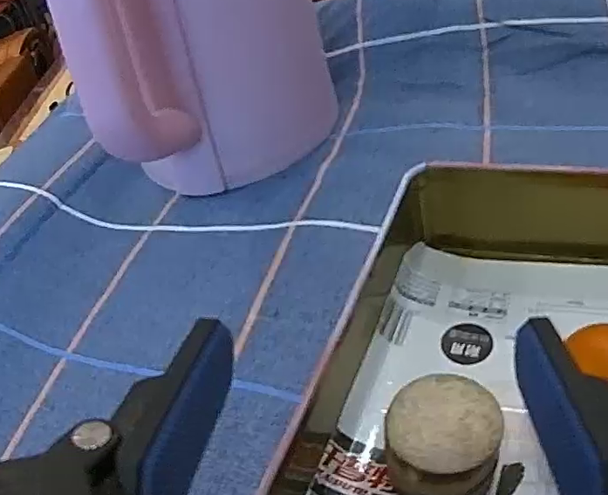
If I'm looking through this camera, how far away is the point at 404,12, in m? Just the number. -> 0.346
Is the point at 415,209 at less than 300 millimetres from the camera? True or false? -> True
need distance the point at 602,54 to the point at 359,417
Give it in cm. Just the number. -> 27.3
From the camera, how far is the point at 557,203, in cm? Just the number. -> 18.5
